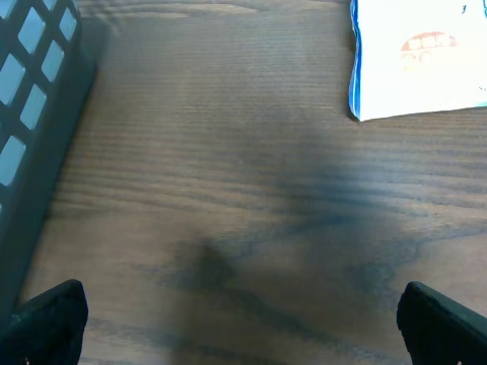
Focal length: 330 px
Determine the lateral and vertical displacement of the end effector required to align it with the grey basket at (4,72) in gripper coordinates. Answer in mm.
Go 117 mm to the left and 50 mm up.

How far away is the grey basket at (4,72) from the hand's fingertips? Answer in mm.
Something like 161 mm.

